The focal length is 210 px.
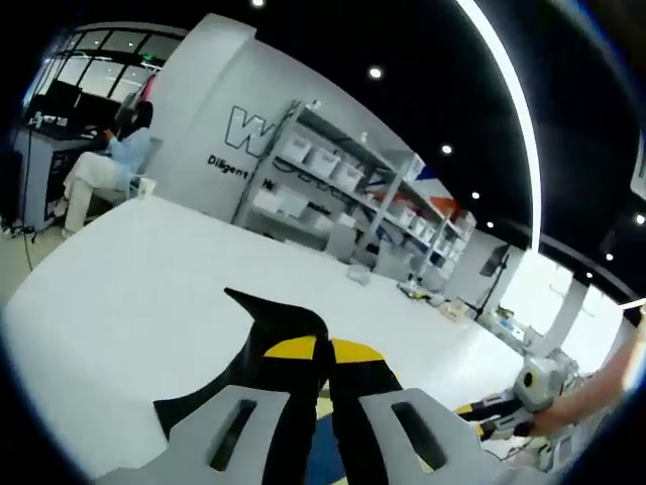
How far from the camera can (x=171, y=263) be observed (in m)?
0.391

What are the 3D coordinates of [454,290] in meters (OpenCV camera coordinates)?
(3.210, 1.225, 4.613)

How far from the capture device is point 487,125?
2024 millimetres

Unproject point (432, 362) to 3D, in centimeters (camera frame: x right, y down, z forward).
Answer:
(32.8, 37.5, 53.3)

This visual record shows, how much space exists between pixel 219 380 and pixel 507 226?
6.371 m

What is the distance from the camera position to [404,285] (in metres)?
1.341

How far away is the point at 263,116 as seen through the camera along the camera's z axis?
216.4 cm

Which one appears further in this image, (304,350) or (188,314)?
(188,314)

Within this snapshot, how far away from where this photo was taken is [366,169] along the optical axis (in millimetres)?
3041

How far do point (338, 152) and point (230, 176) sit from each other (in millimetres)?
1458

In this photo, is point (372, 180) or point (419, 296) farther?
point (372, 180)

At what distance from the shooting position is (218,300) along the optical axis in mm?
384

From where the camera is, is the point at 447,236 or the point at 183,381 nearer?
the point at 183,381

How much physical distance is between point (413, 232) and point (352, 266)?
2.343 metres

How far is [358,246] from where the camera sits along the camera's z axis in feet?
8.777

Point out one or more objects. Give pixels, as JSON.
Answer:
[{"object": "person", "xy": [106, 162]}]

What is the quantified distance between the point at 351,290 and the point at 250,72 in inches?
103.54

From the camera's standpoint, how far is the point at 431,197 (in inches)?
161.97
